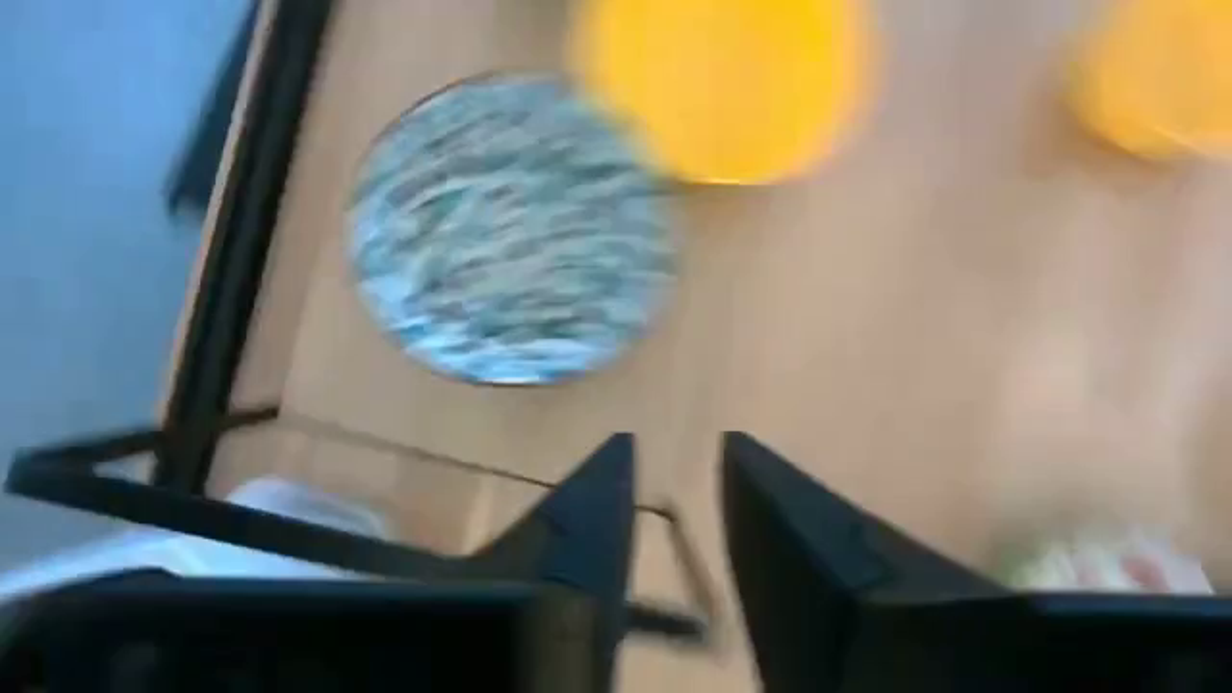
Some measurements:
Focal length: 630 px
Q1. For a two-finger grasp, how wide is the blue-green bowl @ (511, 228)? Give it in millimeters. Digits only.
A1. 119

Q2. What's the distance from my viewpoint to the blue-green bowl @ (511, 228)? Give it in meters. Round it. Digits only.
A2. 0.26

